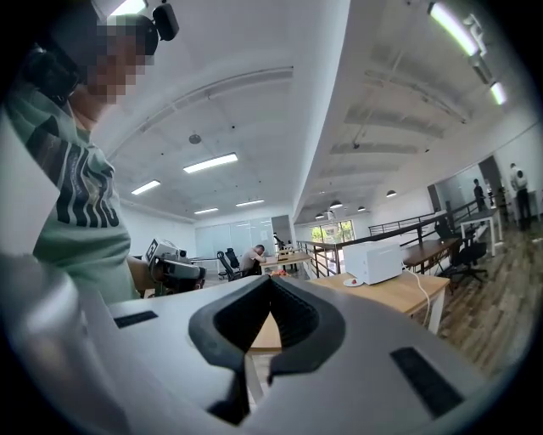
Prompt: Could you figure out which of the spot at pixel x=185, y=174 and the spot at pixel x=355, y=207 is farther away? Format: JSON
Response: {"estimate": "spot at pixel x=355, y=207"}

Prompt: I want to know how far the spot at pixel x=206, y=228 is from the camera. In m, please. Format: JSON
Response: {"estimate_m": 6.11}

Prompt: Work out how far the spot at pixel x=303, y=222 is from the camera's viewpoint. In m, please. Format: JSON
Response: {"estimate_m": 6.70}

Prompt: How far is the spot at pixel x=186, y=164 from where the picture was taken? In m, please. Format: JSON
Response: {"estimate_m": 3.30}

Prompt: Can you tell how far the spot at pixel x=303, y=258 is from the camera? In m, please. Format: JSON
Response: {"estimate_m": 2.35}

Prompt: At what distance from the camera does the spot at pixel x=244, y=242 appear? In m, please. Format: JSON
Response: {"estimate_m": 5.96}

Prompt: The spot at pixel x=355, y=207 and the spot at pixel x=303, y=258: distance? In m, please. Format: JSON
Response: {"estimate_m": 6.17}

